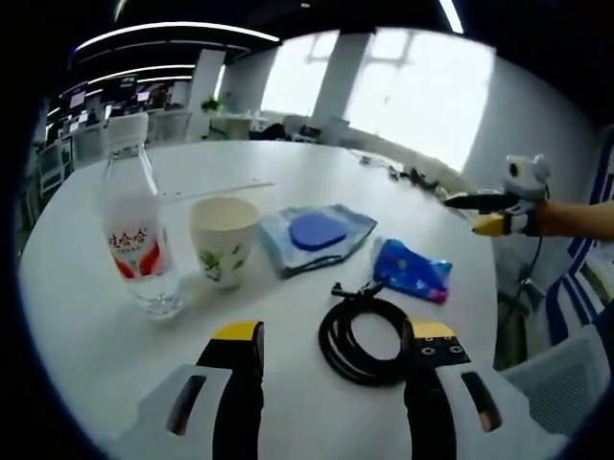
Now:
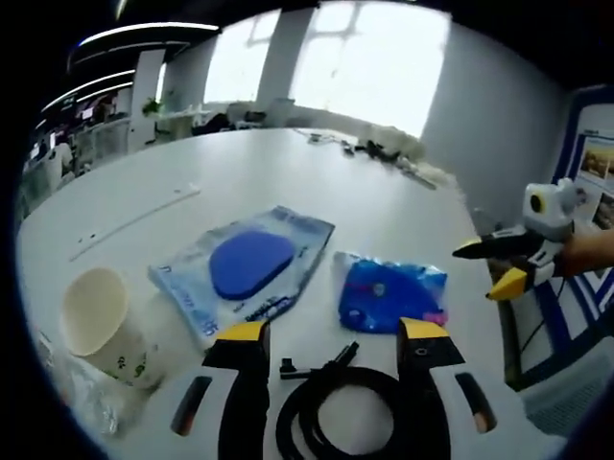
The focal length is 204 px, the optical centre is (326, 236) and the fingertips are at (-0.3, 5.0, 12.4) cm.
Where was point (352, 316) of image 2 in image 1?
[381, 275]
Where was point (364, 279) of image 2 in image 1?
[393, 253]
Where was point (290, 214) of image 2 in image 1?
[346, 210]
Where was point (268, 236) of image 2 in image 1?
[331, 219]
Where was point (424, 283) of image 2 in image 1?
[434, 268]
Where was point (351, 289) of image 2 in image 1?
[383, 258]
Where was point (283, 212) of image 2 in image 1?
[341, 208]
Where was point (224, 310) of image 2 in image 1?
[297, 254]
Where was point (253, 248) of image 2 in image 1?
[321, 224]
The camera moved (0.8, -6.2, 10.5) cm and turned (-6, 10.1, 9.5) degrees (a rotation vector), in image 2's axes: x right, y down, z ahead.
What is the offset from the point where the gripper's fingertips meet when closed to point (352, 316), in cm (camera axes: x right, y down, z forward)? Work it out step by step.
Same point in image 1: (381, 275)
Lens distortion: small
With the camera's turn undone = (381, 275) rotated by (6, -10.1, -9.5) degrees = (347, 246)
Parallax in y = 246 − 316 = -70 px
Pixels from centre = 246 − 236 = 10 px
Depth = (focal length × move down − pixels from centre × move ahead) / parallax = (204 × (-6.2) − 10 × 10.5) / (-70) = (-1264.8 − 105) / (-70) = -1369.8 / (-70) = 19.6 cm
Right of the camera ≈ 2.6 cm
Down from the camera ≈ 8.2 cm
Offset = (right, down, depth) − fingertips = (2.6, 8.2, 19.6) − (-0.3, 5.0, 12.4) = (2.9, 3.2, 7.2) cm
Would closing now pinch that exact spot? no
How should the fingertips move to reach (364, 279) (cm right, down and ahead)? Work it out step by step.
Same point in image 1: (393, 253)
Lens distortion: small
With the camera's turn undone = (393, 253) rotated by (6, -10.1, -9.5) degrees = (355, 223)
Parallax in y = 223 − 279 = -56 px
Pixels from centre = 223 − 236 = -13 px
Depth = (focal length × move down − pixels from centre × move ahead) / parallax = (204 × (-6.2) − (-13) × 10.5) / (-56) = (-1264.8 − (-136.5)) / (-56) = -1128.3 / (-56) = 20.1 cm
Right of the camera = (x − centre x) × depth / focal length = (364 − 326) × 20.1 / 204 = 3.7 cm
Down from the camera = (y − centre y) × depth / focal length = (279 − 236) × 20.1 / 204 = 4.2 cm
Offset = (right, down, depth) − fingertips = (3.7, 4.2, 20.1) − (-0.3, 5.0, 12.4) = (4.0, -0.8, 7.7) cm
Would closing now pinch that exact spot? no
